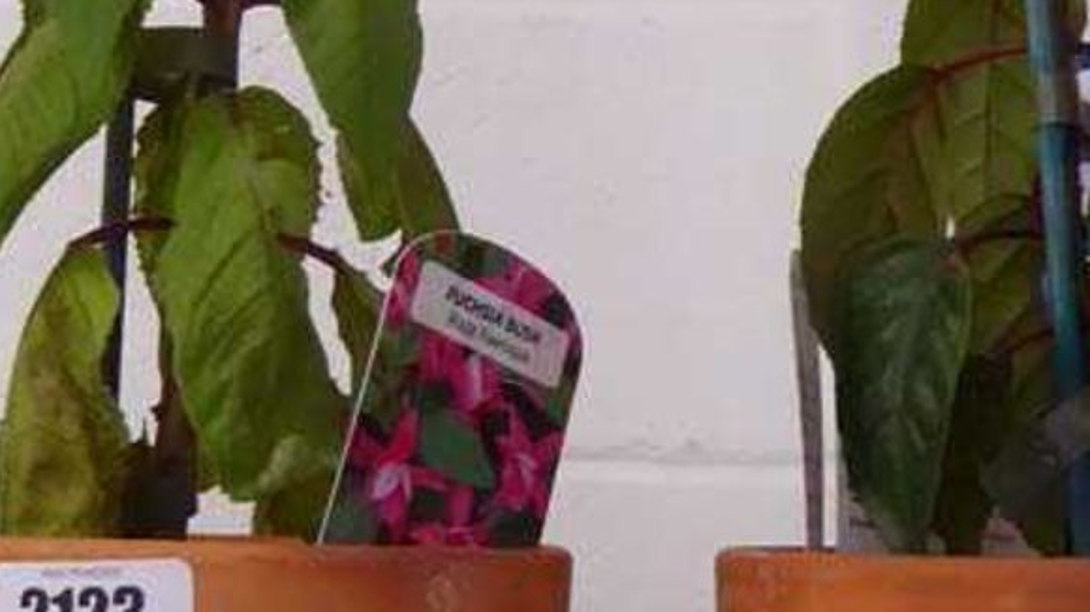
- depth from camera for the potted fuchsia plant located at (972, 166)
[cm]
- 101.4 centimeters.
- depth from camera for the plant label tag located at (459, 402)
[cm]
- 92.1 centimeters.
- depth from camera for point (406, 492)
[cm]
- 90.6 centimeters.
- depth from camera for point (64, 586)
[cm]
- 88.3 centimeters.
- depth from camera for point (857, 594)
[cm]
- 88.9 centimeters.
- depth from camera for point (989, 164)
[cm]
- 101.4 centimeters.
